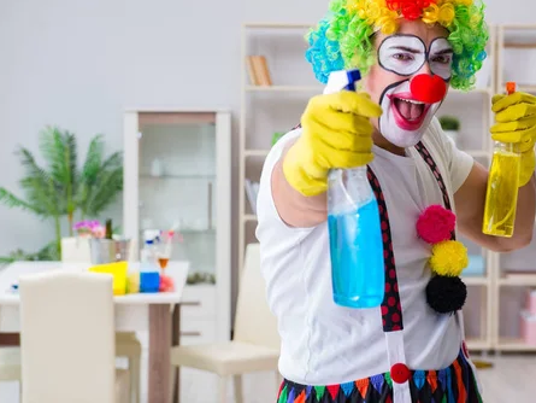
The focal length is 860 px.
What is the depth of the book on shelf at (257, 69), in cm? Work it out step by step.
Edges: (255, 55), (262, 86)
Real size ≈ 19.0 cm
Size in pixels = sqrt((262 - 255)^2 + (86 - 55)^2) = 32 px
Distance from the camera = focal length * real size / size in pixels = 860 * 19.0 / 32 = 510.6 cm
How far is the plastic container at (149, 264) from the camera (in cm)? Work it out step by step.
Edges: (149, 229), (149, 292)
Real size ≈ 23.4 cm
Size in pixels = 292 - 229 = 63 px
Distance from the camera = focal length * real size / size in pixels = 860 * 23.4 / 63 = 319.4 cm
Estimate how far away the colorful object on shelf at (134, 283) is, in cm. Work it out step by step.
Edges: (133, 270), (133, 293)
Real size ≈ 8.5 cm
Size in pixels = 293 - 270 = 23 px
Distance from the camera = focal length * real size / size in pixels = 860 * 8.5 / 23 = 317.8 cm
